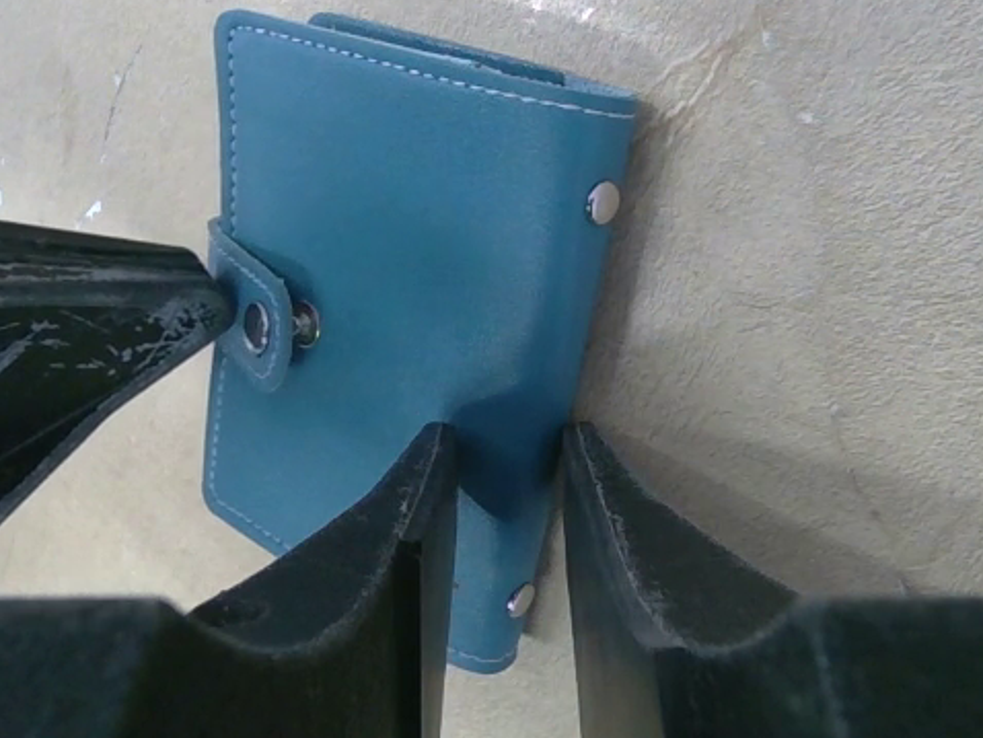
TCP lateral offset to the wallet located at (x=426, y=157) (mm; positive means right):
-13
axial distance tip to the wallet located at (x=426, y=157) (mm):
28
